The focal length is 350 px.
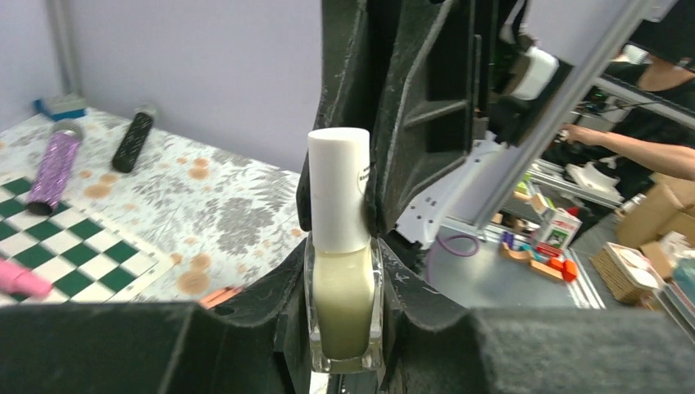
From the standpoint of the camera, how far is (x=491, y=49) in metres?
0.152

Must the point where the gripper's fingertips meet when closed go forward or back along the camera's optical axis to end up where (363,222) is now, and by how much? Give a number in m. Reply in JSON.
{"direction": "back", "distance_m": 0.057}

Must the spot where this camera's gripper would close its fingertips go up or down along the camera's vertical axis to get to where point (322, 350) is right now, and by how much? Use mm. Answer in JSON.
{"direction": "down", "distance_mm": 24}

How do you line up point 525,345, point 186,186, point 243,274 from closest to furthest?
point 525,345
point 243,274
point 186,186

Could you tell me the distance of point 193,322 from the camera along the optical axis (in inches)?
1.54

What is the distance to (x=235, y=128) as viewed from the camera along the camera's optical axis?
0.836 metres

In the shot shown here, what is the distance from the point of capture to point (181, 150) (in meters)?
0.786

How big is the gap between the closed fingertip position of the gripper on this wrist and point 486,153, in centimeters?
39.7

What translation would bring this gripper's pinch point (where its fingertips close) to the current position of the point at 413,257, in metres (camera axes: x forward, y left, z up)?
(0.376, -0.098, -0.065)

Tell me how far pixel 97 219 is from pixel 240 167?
303mm

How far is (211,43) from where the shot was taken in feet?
2.390

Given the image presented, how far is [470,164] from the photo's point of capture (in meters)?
0.496

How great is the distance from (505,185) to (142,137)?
2.650 ft

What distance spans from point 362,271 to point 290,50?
0.719m

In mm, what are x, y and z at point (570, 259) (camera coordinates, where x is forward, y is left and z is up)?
(879, -558, -148)

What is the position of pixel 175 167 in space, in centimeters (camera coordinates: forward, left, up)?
(73.9, 36.5, 6.9)

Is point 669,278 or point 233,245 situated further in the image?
point 669,278

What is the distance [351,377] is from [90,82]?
852mm

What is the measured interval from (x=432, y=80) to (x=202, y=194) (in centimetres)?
64.7

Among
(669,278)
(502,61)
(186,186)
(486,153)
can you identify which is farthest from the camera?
(669,278)

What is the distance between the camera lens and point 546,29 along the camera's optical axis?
2.051ft

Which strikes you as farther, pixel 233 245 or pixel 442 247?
pixel 442 247

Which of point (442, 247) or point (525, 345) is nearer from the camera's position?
point (525, 345)

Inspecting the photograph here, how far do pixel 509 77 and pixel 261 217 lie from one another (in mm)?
552

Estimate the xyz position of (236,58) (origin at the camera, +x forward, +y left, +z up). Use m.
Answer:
(0.742, 0.239, 0.300)

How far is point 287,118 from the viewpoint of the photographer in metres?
0.810

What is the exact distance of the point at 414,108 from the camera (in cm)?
12.1
